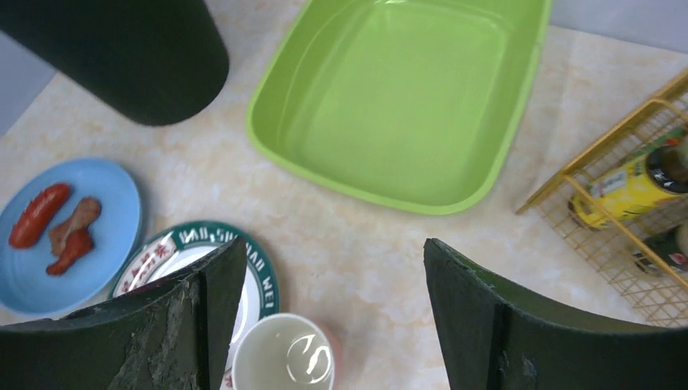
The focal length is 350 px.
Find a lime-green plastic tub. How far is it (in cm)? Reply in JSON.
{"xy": [390, 97], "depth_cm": 46.5}
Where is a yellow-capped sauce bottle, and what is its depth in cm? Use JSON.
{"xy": [648, 180], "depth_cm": 25.0}
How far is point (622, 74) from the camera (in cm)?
44.2
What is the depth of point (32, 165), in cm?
49.9
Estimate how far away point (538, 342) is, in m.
0.07
